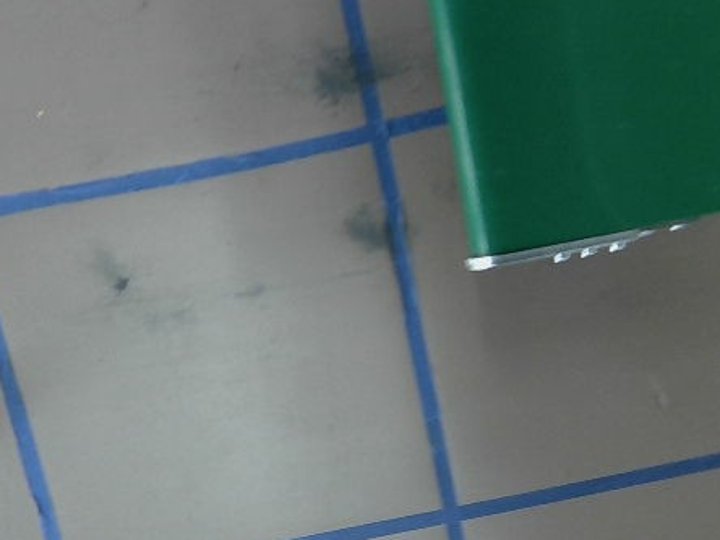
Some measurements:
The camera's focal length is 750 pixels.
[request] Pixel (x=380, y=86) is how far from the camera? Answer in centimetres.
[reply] 43.3cm, roughly.
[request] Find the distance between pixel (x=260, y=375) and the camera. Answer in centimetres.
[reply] Its depth is about 44.4cm.
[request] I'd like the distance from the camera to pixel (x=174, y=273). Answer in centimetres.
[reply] 43.3cm or so.
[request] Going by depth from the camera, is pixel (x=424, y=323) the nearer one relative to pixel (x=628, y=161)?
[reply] No.
